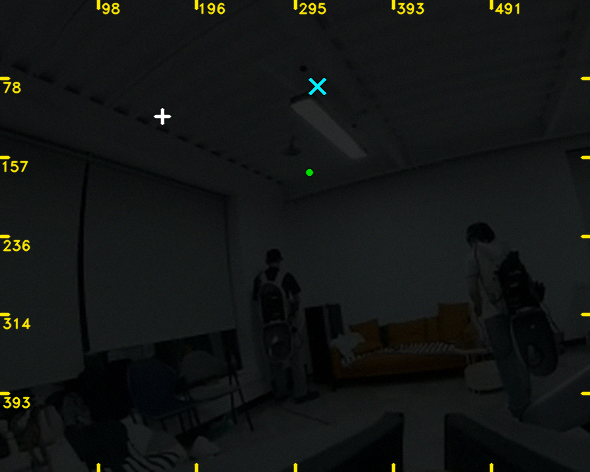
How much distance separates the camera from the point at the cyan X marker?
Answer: 2.64 metres
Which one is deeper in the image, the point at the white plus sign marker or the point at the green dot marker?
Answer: the point at the green dot marker
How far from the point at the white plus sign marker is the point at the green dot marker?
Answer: 2.11 metres
